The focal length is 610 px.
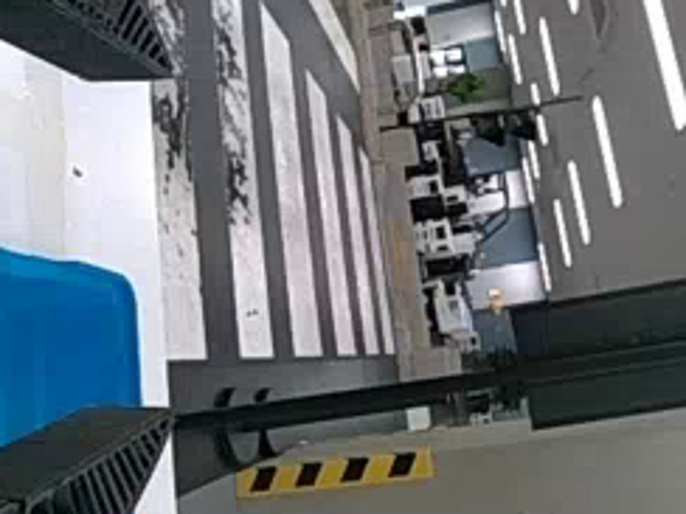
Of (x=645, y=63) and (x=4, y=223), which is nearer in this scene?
(x=4, y=223)

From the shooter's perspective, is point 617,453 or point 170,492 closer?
point 170,492

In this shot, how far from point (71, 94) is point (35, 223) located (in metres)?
0.150

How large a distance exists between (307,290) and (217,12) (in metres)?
1.715

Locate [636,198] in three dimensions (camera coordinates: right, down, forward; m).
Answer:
(2.865, -0.576, 5.714)

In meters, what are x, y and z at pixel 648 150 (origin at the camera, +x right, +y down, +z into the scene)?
(2.694, -0.944, 5.152)

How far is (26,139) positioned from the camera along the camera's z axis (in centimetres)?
54.4

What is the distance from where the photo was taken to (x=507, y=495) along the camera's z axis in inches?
88.07

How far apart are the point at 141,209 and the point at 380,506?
197.2 cm

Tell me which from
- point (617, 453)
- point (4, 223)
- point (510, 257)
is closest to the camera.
point (4, 223)

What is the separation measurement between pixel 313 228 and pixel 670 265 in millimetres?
3150

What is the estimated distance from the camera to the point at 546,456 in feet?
7.299

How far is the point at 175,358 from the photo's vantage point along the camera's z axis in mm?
2236

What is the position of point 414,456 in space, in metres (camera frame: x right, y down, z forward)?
(0.280, 0.768, 2.356)

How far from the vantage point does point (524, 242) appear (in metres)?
8.186

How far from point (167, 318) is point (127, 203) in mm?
1613

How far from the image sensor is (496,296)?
26.684 feet

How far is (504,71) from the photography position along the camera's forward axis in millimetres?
7460

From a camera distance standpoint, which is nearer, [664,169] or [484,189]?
[664,169]

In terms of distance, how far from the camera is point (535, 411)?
1.652 m

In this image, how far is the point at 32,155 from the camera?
549 millimetres

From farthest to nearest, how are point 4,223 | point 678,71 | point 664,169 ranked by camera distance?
point 664,169
point 678,71
point 4,223

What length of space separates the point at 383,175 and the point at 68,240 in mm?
6984
